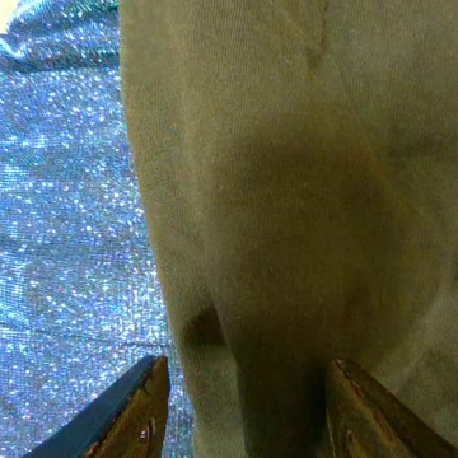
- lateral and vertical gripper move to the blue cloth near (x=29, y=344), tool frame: left 7.4 cm; down 2.4 cm
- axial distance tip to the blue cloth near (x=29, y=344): 3.9 cm
